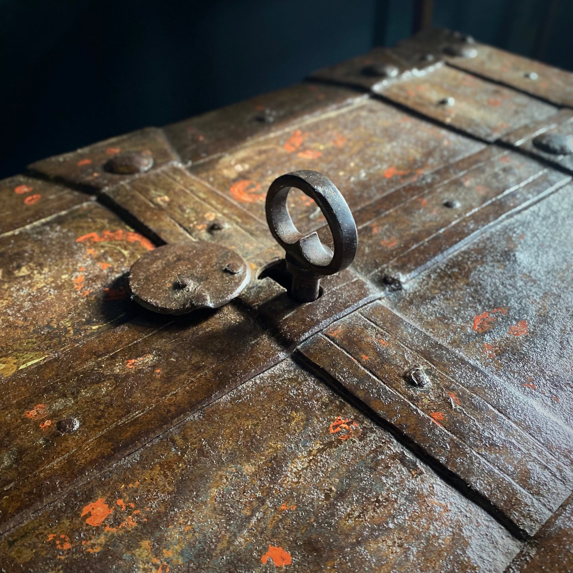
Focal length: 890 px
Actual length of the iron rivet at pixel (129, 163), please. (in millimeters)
35mm
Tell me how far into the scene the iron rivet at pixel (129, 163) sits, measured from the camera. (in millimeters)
631mm
